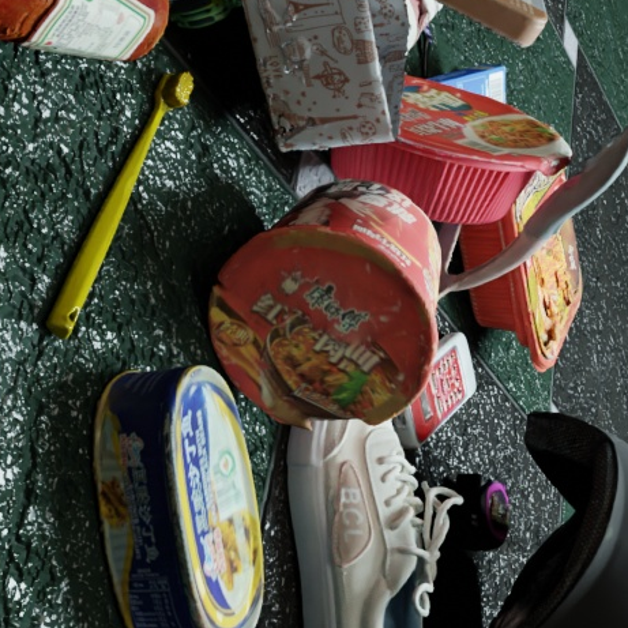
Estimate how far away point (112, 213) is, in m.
0.673
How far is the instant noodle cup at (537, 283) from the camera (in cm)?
112.9
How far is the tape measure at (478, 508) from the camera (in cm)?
100.9
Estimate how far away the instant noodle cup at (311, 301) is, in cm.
77.3
